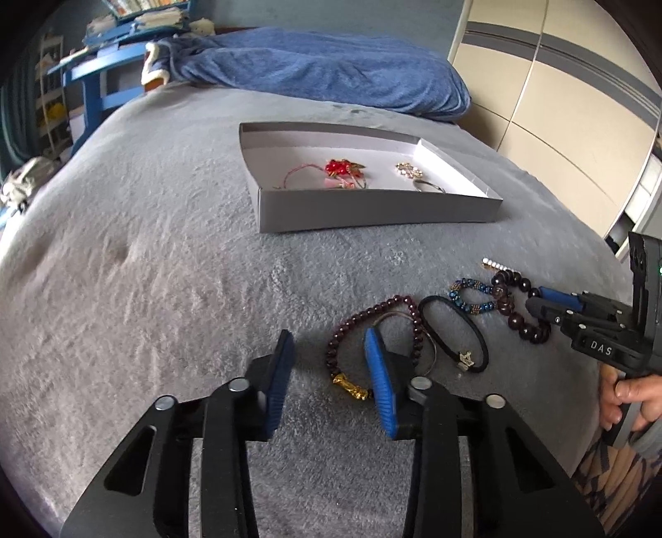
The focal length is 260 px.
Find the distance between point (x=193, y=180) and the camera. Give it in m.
0.217 m
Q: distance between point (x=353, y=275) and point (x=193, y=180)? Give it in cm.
18.6 cm
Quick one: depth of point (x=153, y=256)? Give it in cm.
14.5 cm
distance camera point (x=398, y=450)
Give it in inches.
3.6 in
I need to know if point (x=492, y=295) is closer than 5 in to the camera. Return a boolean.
false
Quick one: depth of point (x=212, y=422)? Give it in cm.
5.6 cm
